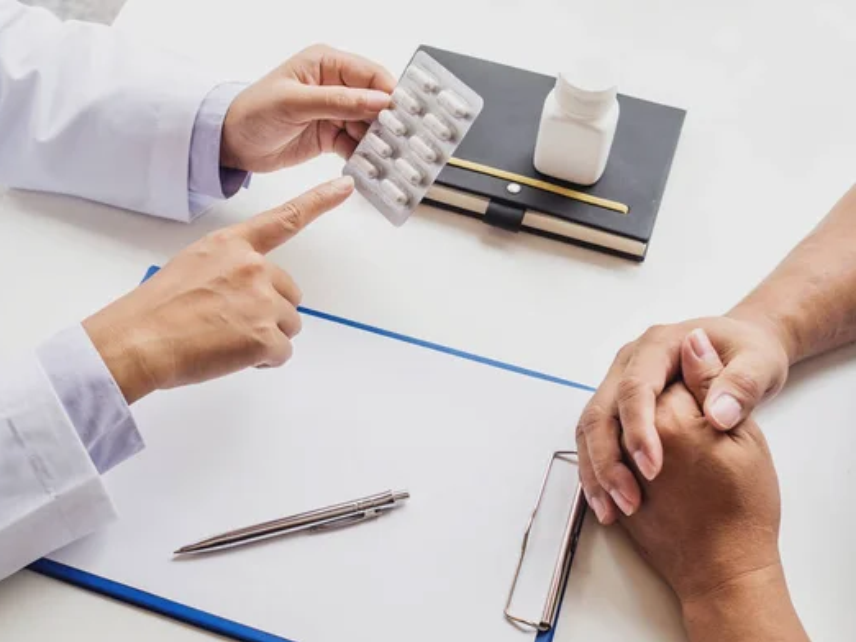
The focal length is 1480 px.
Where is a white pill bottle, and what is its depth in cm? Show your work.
Pixel: (579, 123)
Edges: (563, 179), (596, 59)
Size in pixels = sqrt((596 - 563)^2 + (179 - 59)^2) = 124 px
Actual size: about 7.8 cm
Depth = focal length * actual size / size in pixels = 1480 * 7.8 / 124 = 93.1 cm
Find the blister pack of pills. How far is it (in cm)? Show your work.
Pixel: (414, 138)
Edges: (374, 206), (451, 73)
Size in pixels = sqrt((451 - 374)^2 + (206 - 73)^2) = 154 px
Actual size: about 9.7 cm
Depth = focal length * actual size / size in pixels = 1480 * 9.7 / 154 = 93.2 cm
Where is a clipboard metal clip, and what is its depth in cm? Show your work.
Pixel: (561, 559)
Edges: (533, 629), (571, 450)
Size in pixels = sqrt((571 - 533)^2 + (629 - 450)^2) = 183 px
Actual size: about 10.2 cm
Depth = focal length * actual size / size in pixels = 1480 * 10.2 / 183 = 82.5 cm
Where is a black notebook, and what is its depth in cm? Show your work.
Pixel: (545, 197)
Edges: (423, 50), (660, 201)
Size in pixels = sqrt((660 - 423)^2 + (201 - 50)^2) = 281 px
Actual size: about 18.5 cm
Depth = focal length * actual size / size in pixels = 1480 * 18.5 / 281 = 97.4 cm
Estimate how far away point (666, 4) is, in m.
1.116
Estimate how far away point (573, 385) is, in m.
0.909
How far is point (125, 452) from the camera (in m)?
0.859
